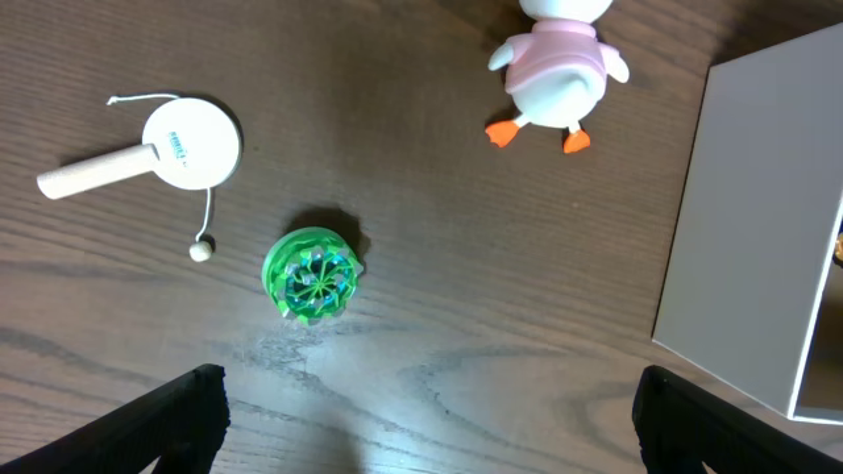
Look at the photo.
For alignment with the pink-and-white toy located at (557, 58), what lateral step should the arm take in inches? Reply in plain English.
Best guess: 2.7 in right.
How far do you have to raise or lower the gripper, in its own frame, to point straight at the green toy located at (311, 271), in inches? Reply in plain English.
It's 1.8 in down in the gripper's frame.
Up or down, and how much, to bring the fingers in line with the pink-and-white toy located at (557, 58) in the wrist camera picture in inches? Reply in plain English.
Move 2.3 in up.
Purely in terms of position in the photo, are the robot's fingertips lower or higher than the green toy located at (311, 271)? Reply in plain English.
The robot's fingertips are lower in the photo.
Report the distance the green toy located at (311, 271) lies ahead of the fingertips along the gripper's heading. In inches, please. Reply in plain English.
The green toy located at (311, 271): 5.0 in.
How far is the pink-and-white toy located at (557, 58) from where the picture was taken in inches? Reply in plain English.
8.6 in, roughly.
